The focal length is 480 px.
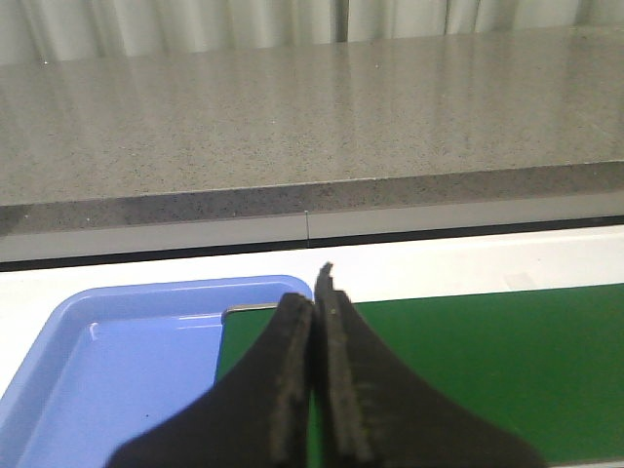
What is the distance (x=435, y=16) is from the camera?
104.0 centimetres

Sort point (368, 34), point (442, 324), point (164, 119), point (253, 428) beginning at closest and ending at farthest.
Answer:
point (253, 428) < point (442, 324) < point (164, 119) < point (368, 34)

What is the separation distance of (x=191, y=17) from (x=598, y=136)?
0.828 m

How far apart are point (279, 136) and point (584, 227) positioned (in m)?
0.417

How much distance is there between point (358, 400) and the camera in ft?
0.226

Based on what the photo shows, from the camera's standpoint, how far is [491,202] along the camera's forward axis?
0.583m

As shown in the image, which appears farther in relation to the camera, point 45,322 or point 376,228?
point 376,228

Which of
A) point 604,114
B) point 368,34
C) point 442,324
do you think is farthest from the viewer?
point 368,34

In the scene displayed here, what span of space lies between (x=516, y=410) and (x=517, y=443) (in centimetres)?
30.9

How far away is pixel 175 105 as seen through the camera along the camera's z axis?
0.796 metres

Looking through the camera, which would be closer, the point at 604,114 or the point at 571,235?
the point at 571,235

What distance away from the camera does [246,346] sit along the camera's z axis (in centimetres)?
38.3

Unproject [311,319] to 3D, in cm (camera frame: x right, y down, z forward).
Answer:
(0.0, 2.4, 10.6)

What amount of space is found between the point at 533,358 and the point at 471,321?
0.053m

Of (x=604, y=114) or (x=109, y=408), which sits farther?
(x=604, y=114)

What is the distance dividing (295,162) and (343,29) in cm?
56.8

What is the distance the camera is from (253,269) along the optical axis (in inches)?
22.73

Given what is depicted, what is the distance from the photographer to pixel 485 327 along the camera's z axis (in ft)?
1.281

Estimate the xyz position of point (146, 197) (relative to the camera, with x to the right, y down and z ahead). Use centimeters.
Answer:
(-19.2, -1.7, 55.4)

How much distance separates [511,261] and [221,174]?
0.361 meters

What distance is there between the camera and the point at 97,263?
23.86 inches

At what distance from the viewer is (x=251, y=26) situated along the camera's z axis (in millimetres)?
1056

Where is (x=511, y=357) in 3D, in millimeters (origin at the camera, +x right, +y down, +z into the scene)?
(150, 110, 364)
